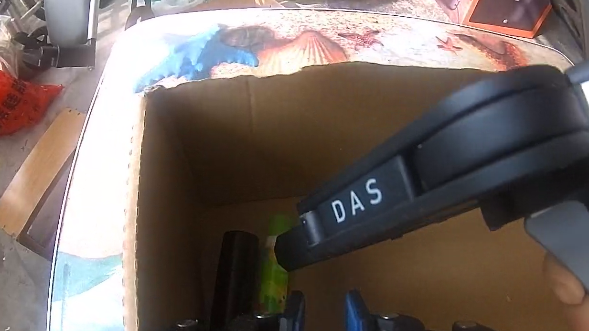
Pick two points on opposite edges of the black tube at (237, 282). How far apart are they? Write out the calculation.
Real size ≈ 2.4 cm
Endpoints: (215, 279), (256, 285)
Size in the image = √((256 − 215)² + (285 − 279)²) = 41 px
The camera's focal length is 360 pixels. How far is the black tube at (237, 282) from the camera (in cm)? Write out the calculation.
Distance = focal length × real size ÷ size in the image = 360 × 2.4 ÷ 41 = 21.1 cm
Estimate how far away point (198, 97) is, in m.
0.15
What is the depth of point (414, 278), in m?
0.24
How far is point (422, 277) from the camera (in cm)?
24.3
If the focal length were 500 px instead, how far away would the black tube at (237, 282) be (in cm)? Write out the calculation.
Distance = focal length × real size ÷ size in the image = 500 × 2.4 ÷ 41 = 29.3 cm
